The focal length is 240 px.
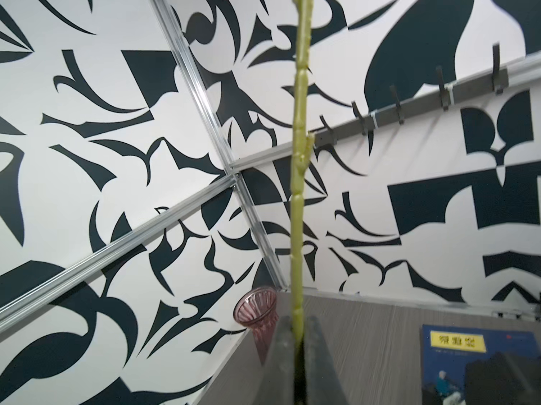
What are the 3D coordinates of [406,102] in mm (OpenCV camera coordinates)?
(265, -183, 438)

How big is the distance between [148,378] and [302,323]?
68.7cm

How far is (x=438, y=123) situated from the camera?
0.445m

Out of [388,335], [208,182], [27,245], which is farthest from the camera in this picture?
[208,182]

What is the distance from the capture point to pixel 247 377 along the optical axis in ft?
2.068

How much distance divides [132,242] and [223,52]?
0.511 m

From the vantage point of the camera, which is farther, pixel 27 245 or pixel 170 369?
pixel 170 369

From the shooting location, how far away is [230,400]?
0.600 meters

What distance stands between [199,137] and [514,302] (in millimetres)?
916

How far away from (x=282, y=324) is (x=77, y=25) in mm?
760

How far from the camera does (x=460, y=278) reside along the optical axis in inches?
21.63

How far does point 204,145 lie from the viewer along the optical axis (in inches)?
30.86

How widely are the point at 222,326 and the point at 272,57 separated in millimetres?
724

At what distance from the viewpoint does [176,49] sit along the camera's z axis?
728mm

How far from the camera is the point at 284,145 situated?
2.129 ft

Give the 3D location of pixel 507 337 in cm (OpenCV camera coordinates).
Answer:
(44.7, 23.9, 41.6)

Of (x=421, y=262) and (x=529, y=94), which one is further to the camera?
(x=421, y=262)

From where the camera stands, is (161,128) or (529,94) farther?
(161,128)

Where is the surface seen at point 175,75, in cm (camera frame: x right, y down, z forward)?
(-27.5, -35.0, 73.1)

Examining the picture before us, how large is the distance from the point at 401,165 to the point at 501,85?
0.696 ft

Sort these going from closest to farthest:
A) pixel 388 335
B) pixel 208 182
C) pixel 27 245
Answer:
pixel 27 245 < pixel 388 335 < pixel 208 182

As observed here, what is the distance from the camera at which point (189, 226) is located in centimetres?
72.3

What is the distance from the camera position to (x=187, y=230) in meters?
0.718
